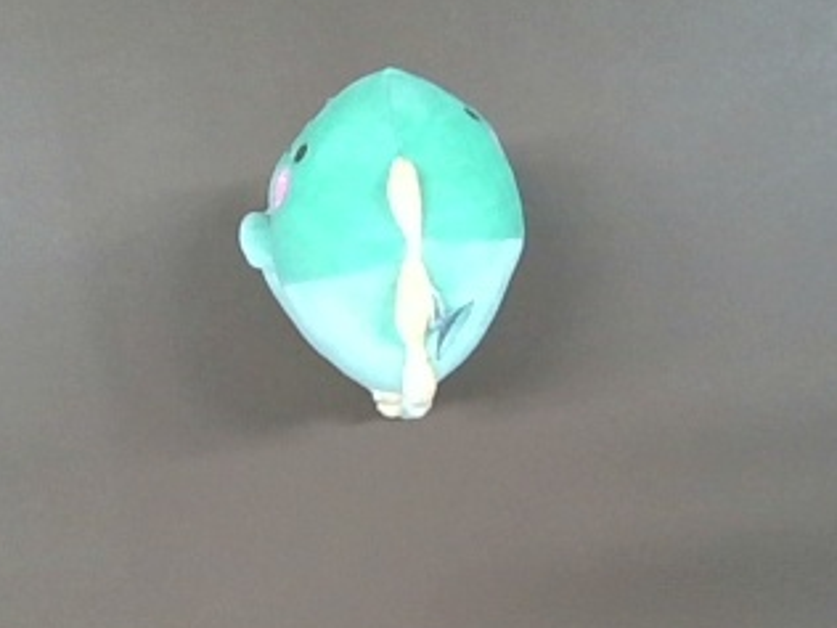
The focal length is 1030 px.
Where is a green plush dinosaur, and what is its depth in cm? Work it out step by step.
Location: (395, 242)
Edge pixels: (307, 343), (483, 117)
Apparent size = √((483 - 307)² + (343 - 117)²) = 286 px
True size ≈ 11.5 cm
Distance = focal length · true size / apparent size = 1030 · 11.5 / 286 = 41.4 cm
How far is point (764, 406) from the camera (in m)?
0.579
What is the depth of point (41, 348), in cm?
57.5
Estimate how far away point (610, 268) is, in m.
0.565
